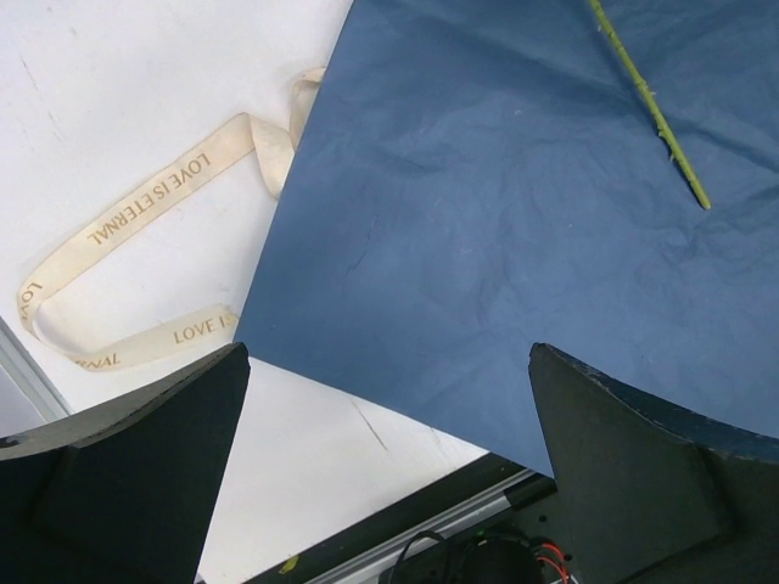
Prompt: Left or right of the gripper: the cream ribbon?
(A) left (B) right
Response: (A)

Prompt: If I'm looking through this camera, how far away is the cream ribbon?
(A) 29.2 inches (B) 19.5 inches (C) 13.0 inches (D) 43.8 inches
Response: (C)

